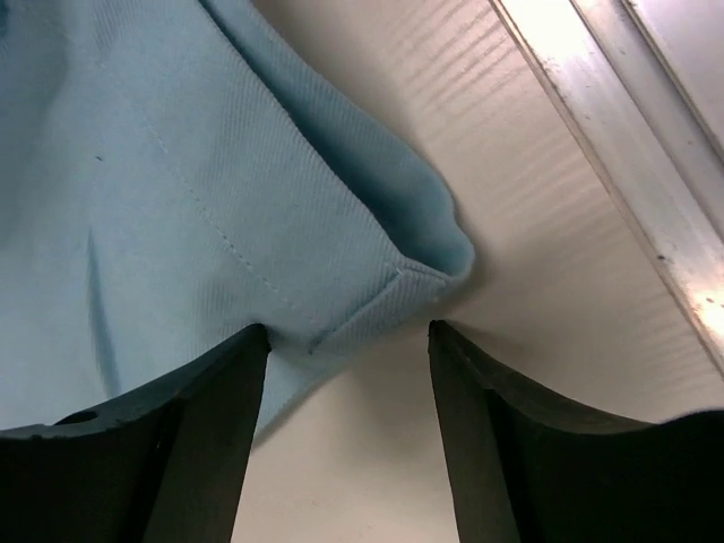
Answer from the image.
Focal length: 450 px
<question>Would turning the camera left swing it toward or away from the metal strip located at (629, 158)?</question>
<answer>away from</answer>
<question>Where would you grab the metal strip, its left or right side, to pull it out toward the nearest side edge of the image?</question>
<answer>right</answer>
